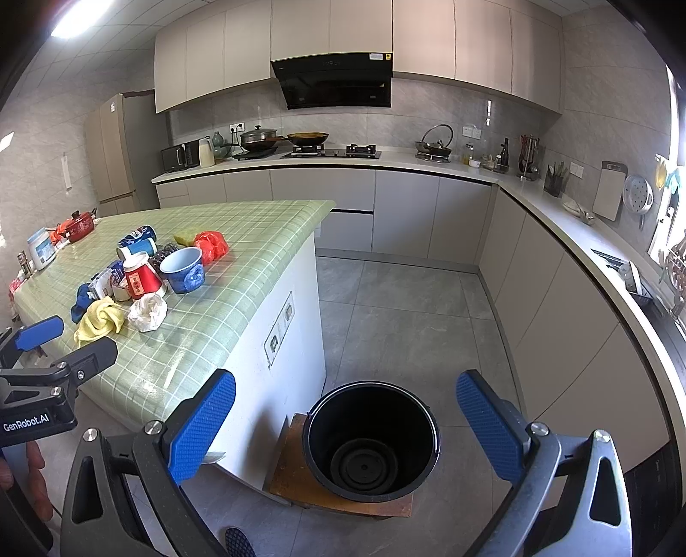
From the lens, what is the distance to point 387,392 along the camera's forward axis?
1.559ft

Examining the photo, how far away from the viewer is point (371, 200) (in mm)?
1724

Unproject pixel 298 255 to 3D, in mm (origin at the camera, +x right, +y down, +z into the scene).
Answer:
(-121, -105, 675)

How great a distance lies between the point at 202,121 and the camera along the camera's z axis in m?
1.905

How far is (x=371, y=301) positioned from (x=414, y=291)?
32.4cm

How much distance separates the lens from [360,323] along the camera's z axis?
5.039ft

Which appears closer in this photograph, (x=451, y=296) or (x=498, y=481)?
(x=498, y=481)

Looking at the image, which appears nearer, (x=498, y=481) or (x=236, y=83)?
(x=498, y=481)

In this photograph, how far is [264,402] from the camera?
529mm

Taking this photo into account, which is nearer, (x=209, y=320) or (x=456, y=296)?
(x=209, y=320)

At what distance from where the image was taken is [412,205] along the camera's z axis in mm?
1688

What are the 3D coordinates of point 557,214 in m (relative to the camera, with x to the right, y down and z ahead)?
(1.067, -0.408, 0.956)

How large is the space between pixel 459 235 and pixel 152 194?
279.2 cm

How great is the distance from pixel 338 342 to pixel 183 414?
1369 millimetres

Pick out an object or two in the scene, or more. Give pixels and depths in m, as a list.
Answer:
- black bin (371,437): 0.588 m

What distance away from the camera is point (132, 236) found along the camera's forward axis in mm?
471

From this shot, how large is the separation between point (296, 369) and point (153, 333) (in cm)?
48.7

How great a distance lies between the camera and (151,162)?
1.815 meters
